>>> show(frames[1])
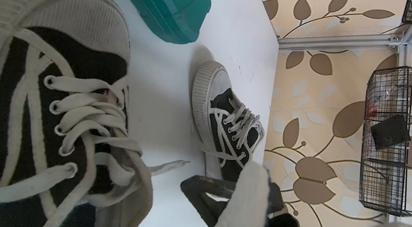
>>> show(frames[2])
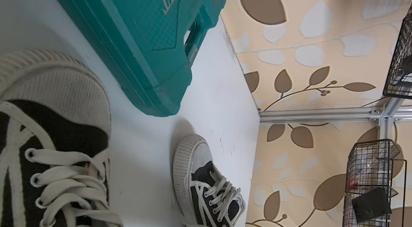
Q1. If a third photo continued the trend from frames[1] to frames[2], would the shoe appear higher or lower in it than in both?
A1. Lower.

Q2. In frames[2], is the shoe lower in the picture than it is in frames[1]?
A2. Yes.

